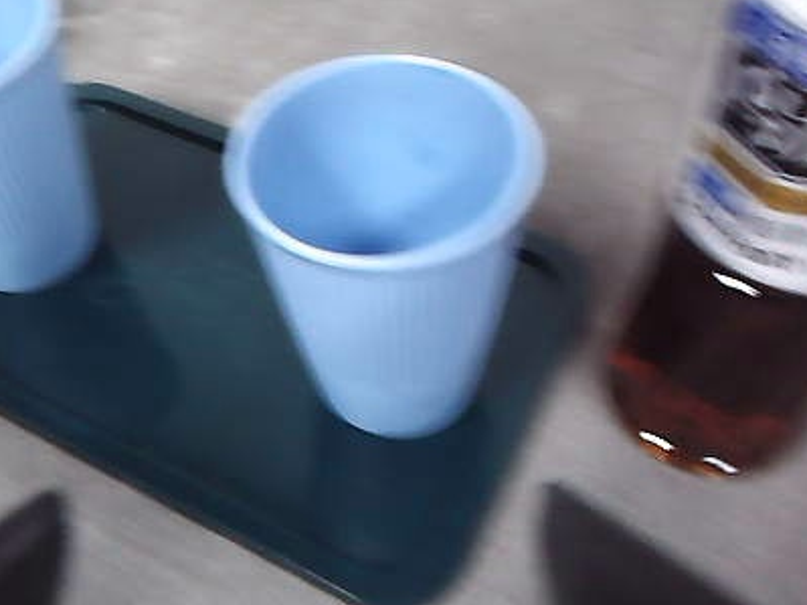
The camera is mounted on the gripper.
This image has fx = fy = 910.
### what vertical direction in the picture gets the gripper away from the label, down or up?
down

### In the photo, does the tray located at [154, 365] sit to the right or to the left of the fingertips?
left

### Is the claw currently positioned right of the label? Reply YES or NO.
NO.

